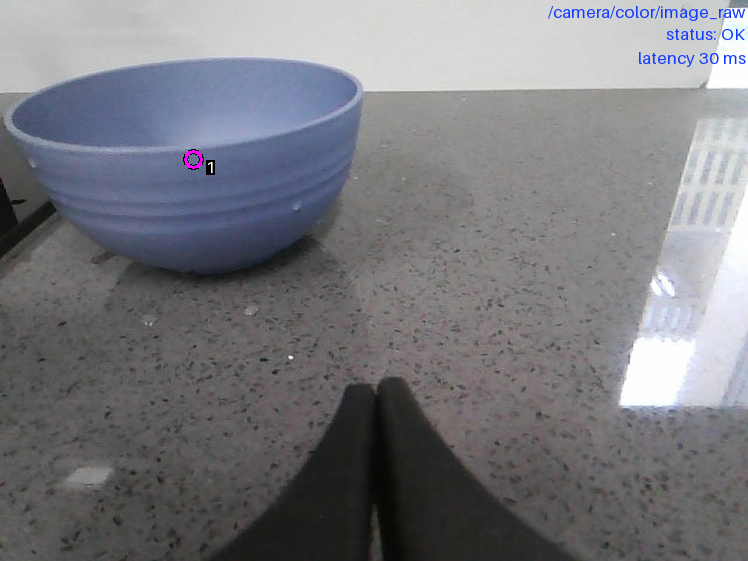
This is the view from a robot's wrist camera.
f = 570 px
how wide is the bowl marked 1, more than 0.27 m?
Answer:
No
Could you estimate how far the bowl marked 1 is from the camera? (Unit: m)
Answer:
0.195 m
